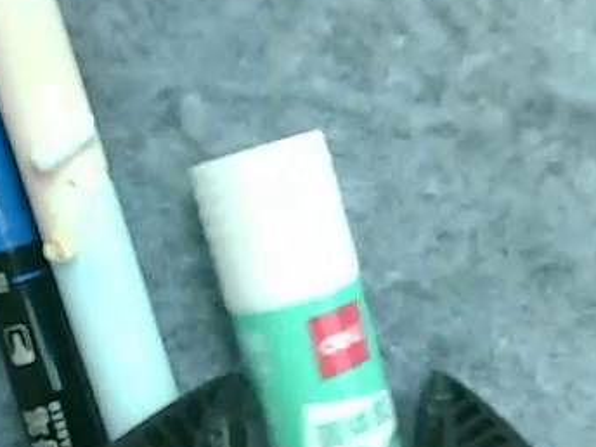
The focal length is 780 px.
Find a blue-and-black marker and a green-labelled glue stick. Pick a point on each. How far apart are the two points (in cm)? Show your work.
Blue-and-black marker: at (51, 390), depth ≈ 11.7 cm
Green-labelled glue stick: at (267, 200), depth ≈ 10.6 cm
Offset in the image plane ≈ 4.3 cm
Depth offset = 11.7 - 10.6 = 1.1 cm
Distance = √(offset in the image plane² + depth offset²) = √(4.3² + 1.1²) = 4.4 cm
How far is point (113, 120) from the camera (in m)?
0.120
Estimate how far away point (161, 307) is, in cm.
12.5
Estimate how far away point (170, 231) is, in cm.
12.3
